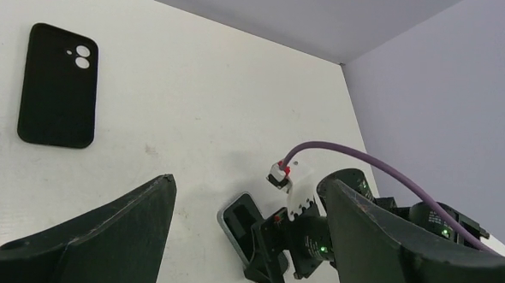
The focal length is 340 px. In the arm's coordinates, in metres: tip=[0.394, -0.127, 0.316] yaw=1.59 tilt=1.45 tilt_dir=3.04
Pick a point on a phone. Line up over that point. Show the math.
Phone: at (61, 72)
Going straight down, the gripper lands at: (55, 265)
Offset right in the image ≈ -0.059 m
Offset up in the image ≈ 0.215 m
Image right, in the arm's axes = (cos(yaw), sin(yaw)) = (cos(1.59), sin(1.59)) = (-0.019, 1.000)
Image up, in the arm's axes = (-sin(yaw), cos(yaw)) = (-1.000, -0.019)
Move = offset right × image right + offset up × image up = -0.059 × (-0.019, 1.000) + 0.215 × (-1.000, -0.019) = (-0.214, -0.063) m
Target = tip + move = (0.394, -0.127) + (-0.214, -0.063) = (0.180, -0.190) m
Length of the move = √((-0.214)² + (-0.063)²) = 0.223 m
Lined up before the move (within 0.02 m)? 0.223 ≥ 0.02, so no
